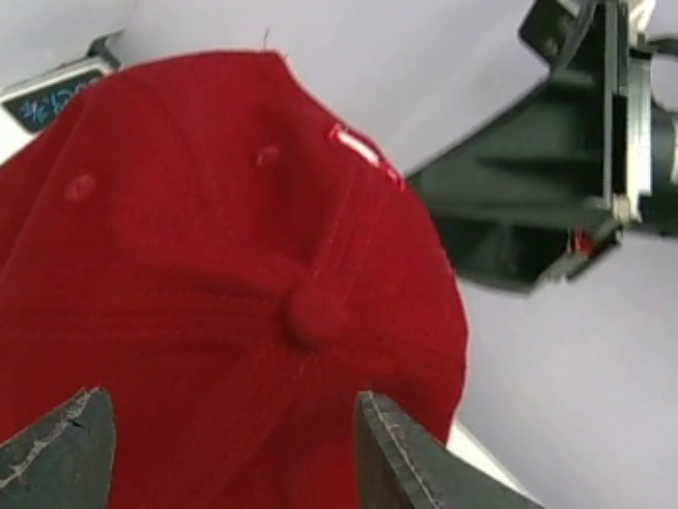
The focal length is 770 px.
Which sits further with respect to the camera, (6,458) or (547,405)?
(547,405)

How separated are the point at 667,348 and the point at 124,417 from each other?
496mm

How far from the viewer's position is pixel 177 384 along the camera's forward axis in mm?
189

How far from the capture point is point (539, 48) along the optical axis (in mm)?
422

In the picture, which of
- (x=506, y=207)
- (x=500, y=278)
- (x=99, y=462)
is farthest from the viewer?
(x=500, y=278)

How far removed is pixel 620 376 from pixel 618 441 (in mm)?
62

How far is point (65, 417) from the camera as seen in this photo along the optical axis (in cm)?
11.9

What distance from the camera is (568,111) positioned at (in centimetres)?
33.1

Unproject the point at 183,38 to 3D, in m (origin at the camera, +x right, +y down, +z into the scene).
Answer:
(-0.130, -0.180, 0.650)

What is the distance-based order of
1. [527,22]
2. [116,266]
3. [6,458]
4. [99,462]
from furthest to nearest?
[527,22] > [116,266] > [99,462] > [6,458]

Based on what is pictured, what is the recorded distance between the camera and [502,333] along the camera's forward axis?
0.64 m

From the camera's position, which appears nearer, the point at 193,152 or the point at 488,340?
the point at 193,152

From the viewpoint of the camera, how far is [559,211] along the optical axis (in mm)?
315

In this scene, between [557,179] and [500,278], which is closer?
[557,179]

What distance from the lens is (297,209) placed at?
21.3 centimetres

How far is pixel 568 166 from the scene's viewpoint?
0.32 m

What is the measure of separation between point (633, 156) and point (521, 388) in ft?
1.20

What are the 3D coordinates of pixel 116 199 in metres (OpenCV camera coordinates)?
(-0.058, -0.014, 0.197)

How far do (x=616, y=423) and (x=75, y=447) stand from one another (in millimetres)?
586

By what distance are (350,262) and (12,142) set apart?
41.4 cm

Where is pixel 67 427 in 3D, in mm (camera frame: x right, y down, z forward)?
(-42, 27, 114)

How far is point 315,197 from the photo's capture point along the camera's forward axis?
0.22 metres

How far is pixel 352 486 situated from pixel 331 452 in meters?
0.01
